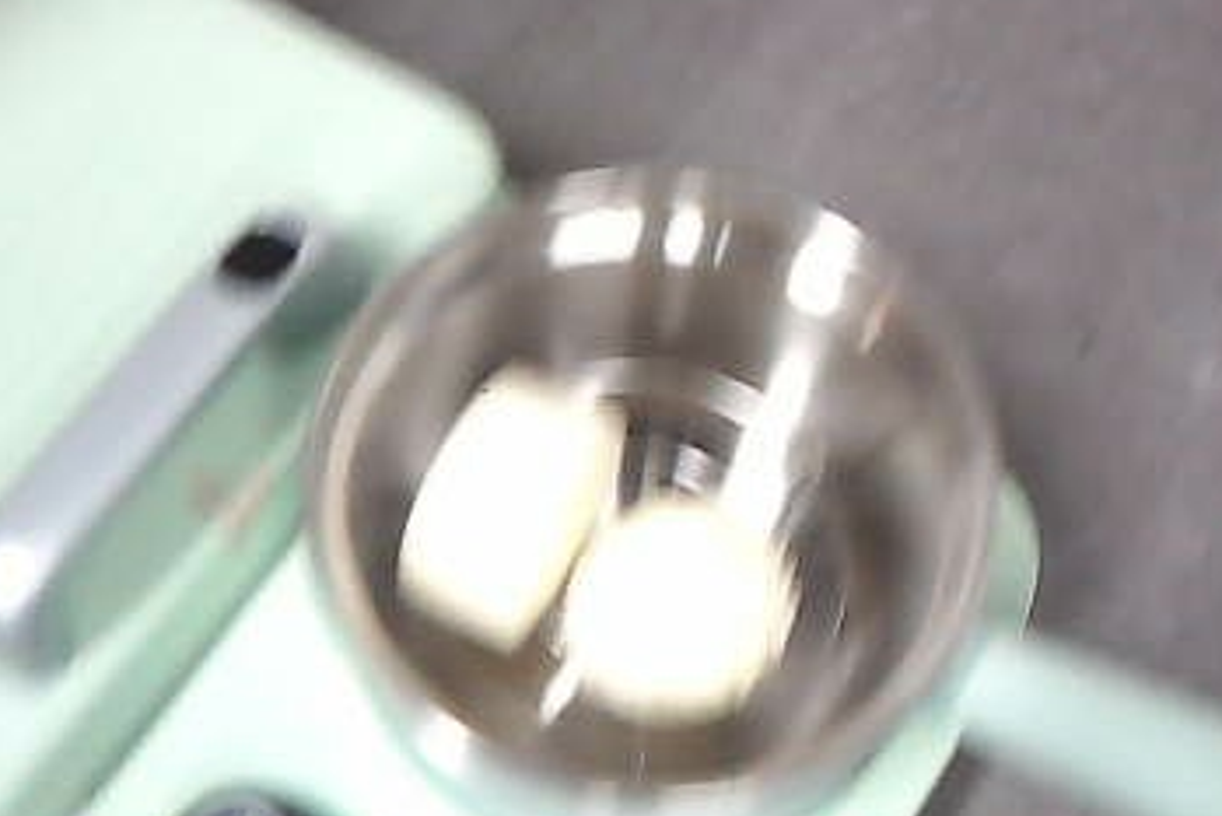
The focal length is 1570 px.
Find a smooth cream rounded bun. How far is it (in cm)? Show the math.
Pixel: (684, 590)
Edge pixels: (618, 713), (733, 516)
Apparent span = √((733 − 618)² + (713 − 516)²) = 228 px
True span ≈ 5.4 cm
Depth = focal length × true span ÷ apparent span = 1570 × 5.4 ÷ 228 = 37.2 cm
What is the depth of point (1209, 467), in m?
0.505
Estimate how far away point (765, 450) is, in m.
0.384
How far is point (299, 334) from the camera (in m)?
0.393
